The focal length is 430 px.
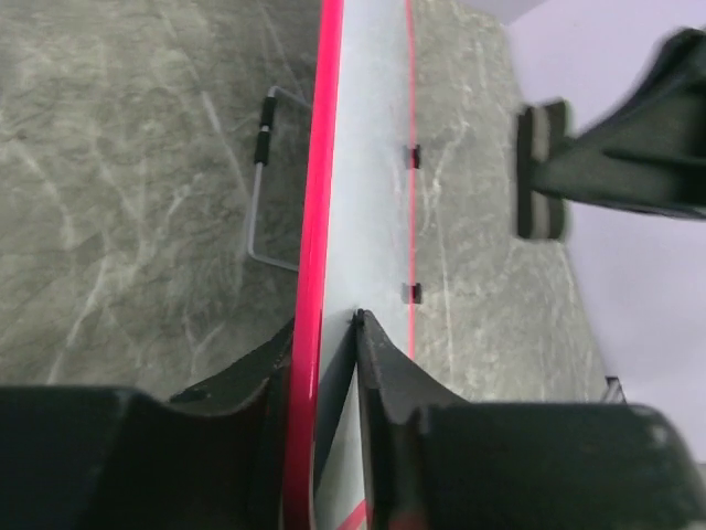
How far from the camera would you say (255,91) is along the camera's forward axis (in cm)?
35.4

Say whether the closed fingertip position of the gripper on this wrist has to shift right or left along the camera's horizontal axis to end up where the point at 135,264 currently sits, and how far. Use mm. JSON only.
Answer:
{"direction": "left", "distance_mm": 127}

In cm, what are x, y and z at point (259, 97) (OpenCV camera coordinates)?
(-7.6, -14.1, 35.6)

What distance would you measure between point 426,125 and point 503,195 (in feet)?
0.614

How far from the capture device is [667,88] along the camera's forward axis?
20.5 centimetres

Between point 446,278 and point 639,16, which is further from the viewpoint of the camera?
point 639,16

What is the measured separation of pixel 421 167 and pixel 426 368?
0.228 metres

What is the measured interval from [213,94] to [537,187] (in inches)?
9.59

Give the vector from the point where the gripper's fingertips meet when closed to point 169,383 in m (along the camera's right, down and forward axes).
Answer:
(-0.106, 0.054, 0.115)

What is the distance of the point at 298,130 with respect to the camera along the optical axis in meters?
0.379

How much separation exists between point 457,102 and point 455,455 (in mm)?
625

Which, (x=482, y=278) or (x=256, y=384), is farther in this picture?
(x=482, y=278)

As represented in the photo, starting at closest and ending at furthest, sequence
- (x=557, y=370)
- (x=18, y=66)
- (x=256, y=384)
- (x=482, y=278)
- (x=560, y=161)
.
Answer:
(x=256, y=384) → (x=560, y=161) → (x=18, y=66) → (x=482, y=278) → (x=557, y=370)

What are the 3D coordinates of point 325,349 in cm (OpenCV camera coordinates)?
(-0.6, 2.0, 10.7)

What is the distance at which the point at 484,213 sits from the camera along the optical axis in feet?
1.924

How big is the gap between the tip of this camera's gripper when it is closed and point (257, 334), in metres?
0.178

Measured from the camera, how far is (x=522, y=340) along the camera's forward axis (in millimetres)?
591

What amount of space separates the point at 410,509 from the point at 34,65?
315mm

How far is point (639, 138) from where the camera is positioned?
0.208 metres

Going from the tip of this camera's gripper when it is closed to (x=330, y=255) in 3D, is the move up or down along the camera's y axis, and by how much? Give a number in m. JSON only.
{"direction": "up", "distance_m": 0.021}

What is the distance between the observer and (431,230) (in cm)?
49.1

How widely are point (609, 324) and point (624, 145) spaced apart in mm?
730

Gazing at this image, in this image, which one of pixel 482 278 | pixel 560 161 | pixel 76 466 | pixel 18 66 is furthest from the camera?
pixel 482 278

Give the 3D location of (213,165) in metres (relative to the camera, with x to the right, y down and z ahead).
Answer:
(-0.101, -0.075, 0.314)

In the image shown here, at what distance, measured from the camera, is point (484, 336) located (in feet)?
1.731

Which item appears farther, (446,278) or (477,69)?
(477,69)

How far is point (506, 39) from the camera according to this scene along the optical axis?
0.769 metres
